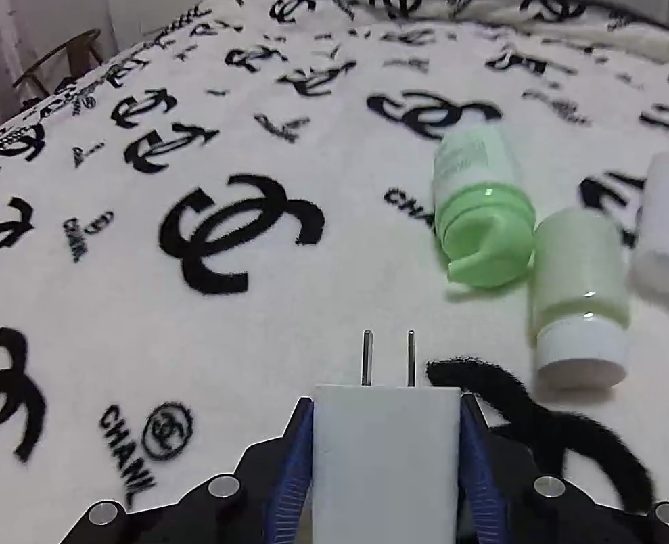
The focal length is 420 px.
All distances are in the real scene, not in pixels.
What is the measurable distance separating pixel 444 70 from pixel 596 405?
1.249 feet

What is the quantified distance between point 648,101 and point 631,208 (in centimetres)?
23.4

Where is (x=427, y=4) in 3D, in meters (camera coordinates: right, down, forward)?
(0.148, -0.488, 0.625)

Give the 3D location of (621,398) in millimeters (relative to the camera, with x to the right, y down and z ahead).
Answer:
(108, 46, 124)

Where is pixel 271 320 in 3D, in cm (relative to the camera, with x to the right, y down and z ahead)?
(-2.8, 2.1, 18.3)

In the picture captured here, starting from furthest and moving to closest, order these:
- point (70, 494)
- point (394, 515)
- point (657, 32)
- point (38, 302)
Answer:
point (657, 32) → point (38, 302) → point (70, 494) → point (394, 515)

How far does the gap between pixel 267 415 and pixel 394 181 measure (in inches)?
6.23

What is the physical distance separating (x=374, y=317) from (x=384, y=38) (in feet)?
1.697

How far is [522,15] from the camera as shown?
1.815 feet

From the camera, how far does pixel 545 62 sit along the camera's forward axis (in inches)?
15.64

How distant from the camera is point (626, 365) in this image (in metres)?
0.120

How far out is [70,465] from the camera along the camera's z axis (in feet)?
0.462

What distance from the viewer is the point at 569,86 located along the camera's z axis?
13.41 inches

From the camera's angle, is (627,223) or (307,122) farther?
(307,122)

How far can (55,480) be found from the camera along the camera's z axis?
135 mm

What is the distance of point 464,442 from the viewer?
0.342 ft

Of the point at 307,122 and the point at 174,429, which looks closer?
the point at 174,429

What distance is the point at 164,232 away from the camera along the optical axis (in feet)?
0.820

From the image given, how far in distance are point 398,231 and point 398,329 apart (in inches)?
2.50

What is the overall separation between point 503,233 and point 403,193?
0.270ft

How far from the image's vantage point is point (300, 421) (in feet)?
0.367

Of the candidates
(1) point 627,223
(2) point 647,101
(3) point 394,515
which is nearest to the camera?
(3) point 394,515

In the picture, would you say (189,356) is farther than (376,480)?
Yes
